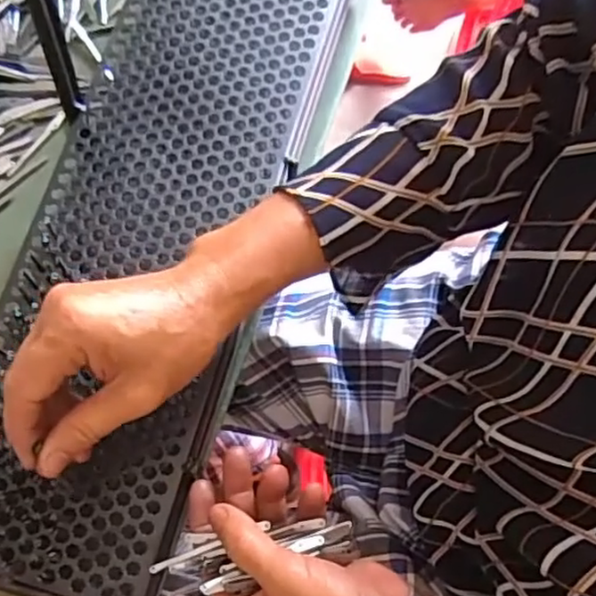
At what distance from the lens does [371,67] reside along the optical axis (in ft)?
4.66

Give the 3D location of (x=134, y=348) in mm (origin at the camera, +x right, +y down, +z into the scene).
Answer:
(-75, 25, 292)

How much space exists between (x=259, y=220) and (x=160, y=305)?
70 millimetres

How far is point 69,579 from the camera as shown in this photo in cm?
32.3

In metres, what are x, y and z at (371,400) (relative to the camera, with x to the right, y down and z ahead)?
(0.054, 0.085, 0.512)

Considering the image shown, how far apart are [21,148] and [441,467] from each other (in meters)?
0.40

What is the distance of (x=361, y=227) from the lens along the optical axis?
347 mm

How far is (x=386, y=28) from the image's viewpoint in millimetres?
1373

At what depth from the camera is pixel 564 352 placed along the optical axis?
1.000 feet

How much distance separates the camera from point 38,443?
29.7 centimetres

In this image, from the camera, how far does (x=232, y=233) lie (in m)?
0.34

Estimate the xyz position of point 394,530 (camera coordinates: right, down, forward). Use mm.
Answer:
(67, 166, 445)

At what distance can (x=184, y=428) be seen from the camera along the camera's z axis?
368 millimetres

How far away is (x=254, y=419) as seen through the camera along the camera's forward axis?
554mm

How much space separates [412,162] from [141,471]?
21.4cm
